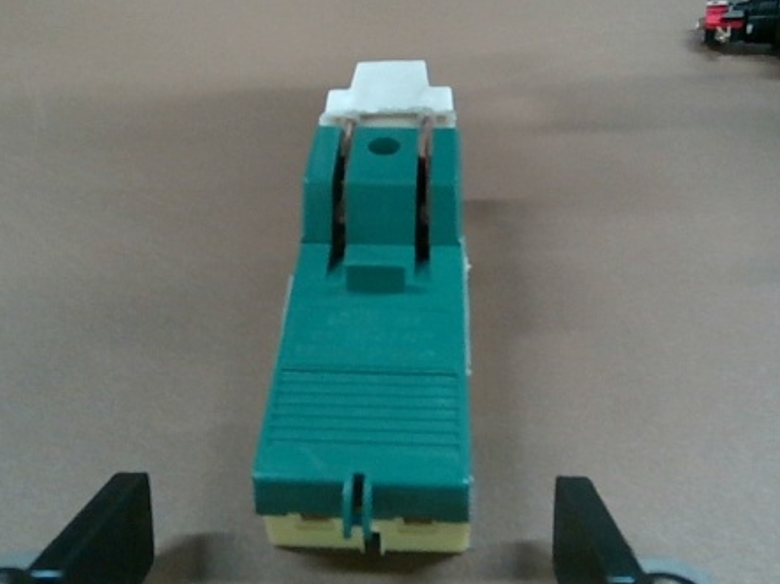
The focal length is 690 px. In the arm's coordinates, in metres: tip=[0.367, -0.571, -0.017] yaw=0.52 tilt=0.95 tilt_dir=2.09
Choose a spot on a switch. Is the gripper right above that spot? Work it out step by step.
Switch: at (375, 357)
Going straight down, the gripper lands at: (352, 514)
Offset right in the picture ≈ 0.006 m
Offset up in the picture ≈ 0.017 m
Picture right, in the arm's axes = (cos(yaw), sin(yaw)) = (cos(0.52), sin(0.52)) = (0.868, 0.497)
Picture up, in the arm's axes = (-sin(yaw), cos(yaw)) = (-0.497, 0.868)
Move = offset right × picture right + offset up × picture up = 0.006 × (0.868, 0.497) + 0.017 × (-0.497, 0.868) = (-0.003, 0.018) m
Target = tip + move = (0.367, -0.571) + (-0.003, 0.018) = (0.364, -0.553) m
Distance to move = √((-0.003)² + 0.018²) = 0.018 m
Lined up (within 0.02 m)? 0.018 < 0.02, so yes
